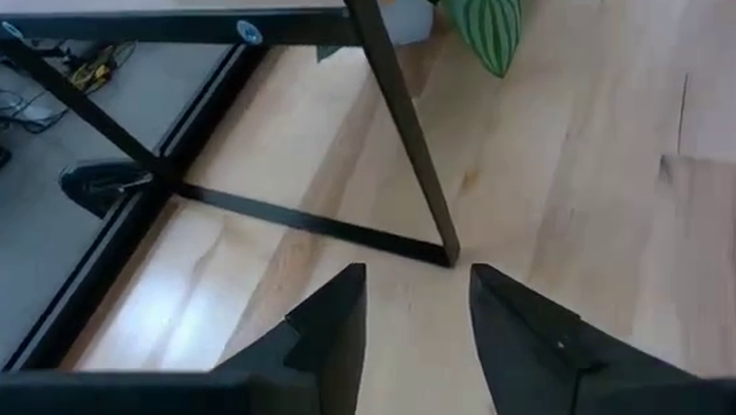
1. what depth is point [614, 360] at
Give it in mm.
60 millimeters
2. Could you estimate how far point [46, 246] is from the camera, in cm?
147.1 centimeters
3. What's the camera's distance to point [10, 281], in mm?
1439 millimeters
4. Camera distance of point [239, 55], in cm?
34.3 centimeters
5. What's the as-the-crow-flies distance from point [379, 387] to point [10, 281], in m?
1.716 meters
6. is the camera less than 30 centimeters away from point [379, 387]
yes
